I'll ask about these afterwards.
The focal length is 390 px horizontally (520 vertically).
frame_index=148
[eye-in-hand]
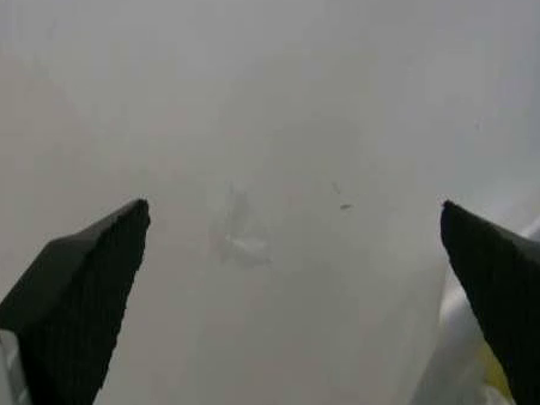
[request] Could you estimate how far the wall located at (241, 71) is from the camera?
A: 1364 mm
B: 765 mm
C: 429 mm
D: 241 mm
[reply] C: 429 mm
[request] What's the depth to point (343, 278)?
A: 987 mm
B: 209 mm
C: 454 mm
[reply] C: 454 mm
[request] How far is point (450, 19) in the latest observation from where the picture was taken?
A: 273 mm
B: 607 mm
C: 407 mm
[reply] C: 407 mm
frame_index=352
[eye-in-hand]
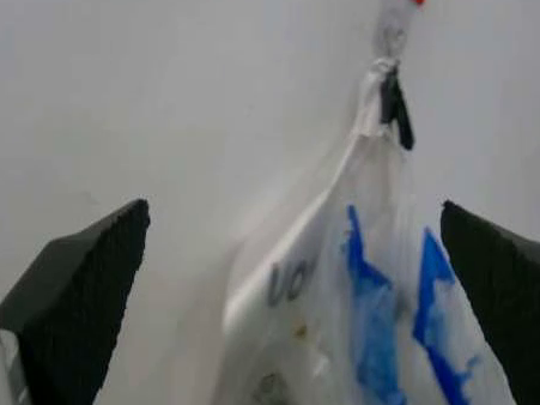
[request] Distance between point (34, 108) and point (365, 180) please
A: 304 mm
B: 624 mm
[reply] A: 304 mm
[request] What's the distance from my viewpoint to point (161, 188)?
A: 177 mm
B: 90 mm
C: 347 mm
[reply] C: 347 mm
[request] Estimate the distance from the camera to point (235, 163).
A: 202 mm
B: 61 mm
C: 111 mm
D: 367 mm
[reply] D: 367 mm
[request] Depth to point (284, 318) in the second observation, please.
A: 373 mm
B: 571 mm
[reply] A: 373 mm
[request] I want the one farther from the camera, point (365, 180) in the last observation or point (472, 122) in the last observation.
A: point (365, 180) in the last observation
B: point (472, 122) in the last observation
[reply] B: point (472, 122) in the last observation
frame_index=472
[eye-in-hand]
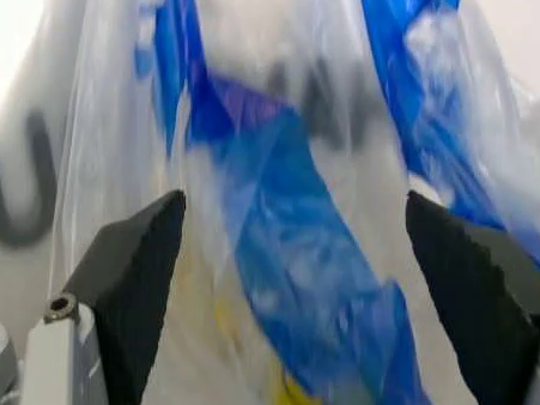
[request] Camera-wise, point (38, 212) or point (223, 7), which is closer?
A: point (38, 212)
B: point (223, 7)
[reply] A: point (38, 212)
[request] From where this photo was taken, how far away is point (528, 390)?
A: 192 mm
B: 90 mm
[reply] B: 90 mm
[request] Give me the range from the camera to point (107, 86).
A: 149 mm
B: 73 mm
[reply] A: 149 mm
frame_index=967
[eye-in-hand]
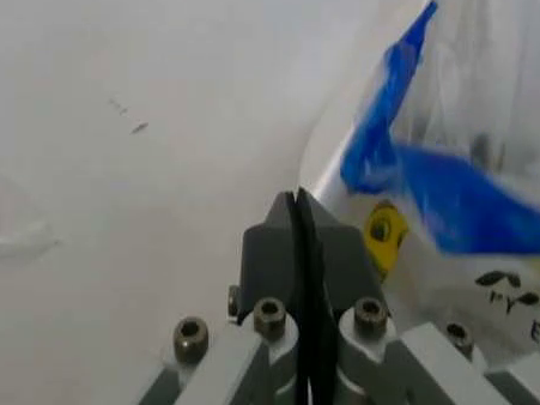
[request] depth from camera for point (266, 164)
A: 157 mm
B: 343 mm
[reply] B: 343 mm
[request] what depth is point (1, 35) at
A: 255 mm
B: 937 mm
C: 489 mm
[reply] A: 255 mm
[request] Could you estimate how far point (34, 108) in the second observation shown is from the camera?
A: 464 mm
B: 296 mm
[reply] B: 296 mm
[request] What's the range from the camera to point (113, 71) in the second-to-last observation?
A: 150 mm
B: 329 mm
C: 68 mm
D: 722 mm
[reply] A: 150 mm
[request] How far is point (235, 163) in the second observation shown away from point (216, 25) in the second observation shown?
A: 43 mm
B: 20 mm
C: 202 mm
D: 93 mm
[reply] D: 93 mm
